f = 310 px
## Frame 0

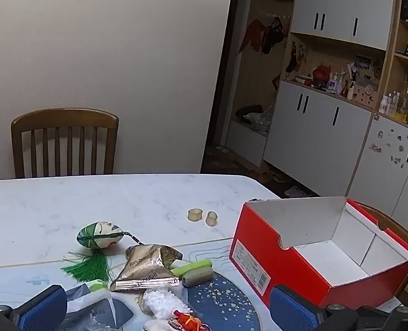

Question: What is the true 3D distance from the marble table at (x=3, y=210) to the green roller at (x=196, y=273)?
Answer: Best guess: 397 millimetres.

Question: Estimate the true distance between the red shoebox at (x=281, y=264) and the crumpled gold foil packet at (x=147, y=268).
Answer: Around 188 millimetres.

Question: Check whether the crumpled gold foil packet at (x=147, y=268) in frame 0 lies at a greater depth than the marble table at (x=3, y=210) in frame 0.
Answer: No

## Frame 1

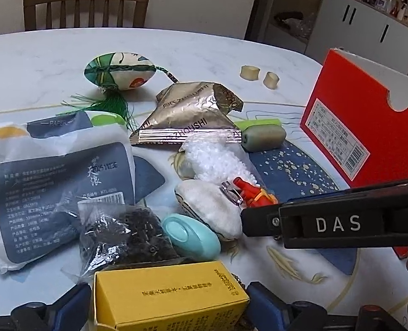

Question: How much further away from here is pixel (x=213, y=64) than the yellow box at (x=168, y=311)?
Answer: Looks like 372 millimetres.

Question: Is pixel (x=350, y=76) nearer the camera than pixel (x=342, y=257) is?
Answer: No

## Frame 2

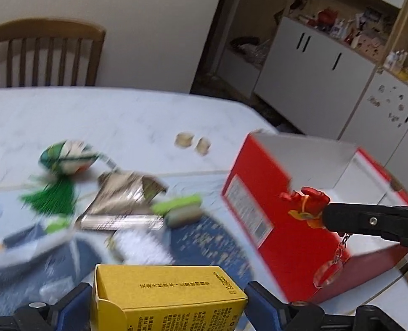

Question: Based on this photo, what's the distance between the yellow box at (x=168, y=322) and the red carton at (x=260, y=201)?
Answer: About 292 millimetres apart.

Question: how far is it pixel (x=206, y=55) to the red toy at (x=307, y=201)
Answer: I get 3365 millimetres.

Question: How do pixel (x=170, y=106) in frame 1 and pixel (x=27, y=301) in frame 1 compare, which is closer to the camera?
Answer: Pixel (x=27, y=301) in frame 1, by the look of it.

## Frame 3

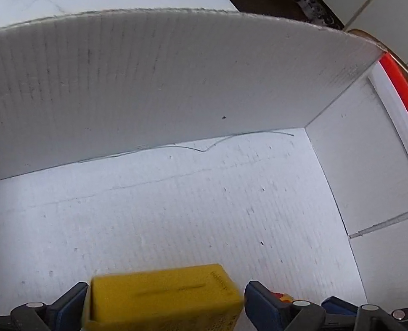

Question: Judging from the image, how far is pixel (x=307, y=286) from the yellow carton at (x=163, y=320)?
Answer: My estimate is 130 millimetres.

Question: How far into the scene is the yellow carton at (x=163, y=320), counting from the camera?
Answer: Roughly 113 millimetres.

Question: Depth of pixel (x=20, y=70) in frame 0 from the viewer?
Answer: About 1086 millimetres.

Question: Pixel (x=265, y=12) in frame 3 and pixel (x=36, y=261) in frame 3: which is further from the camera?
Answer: The farther one is pixel (x=265, y=12) in frame 3.

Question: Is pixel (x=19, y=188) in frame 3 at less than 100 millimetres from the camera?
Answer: No

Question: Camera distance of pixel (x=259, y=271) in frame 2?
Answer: Close to 370 millimetres.

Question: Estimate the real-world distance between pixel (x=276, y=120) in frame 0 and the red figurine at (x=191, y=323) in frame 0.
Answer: I get 2705 millimetres.

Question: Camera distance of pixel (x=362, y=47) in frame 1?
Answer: 2066 millimetres.

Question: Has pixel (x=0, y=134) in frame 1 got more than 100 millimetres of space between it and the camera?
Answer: Yes

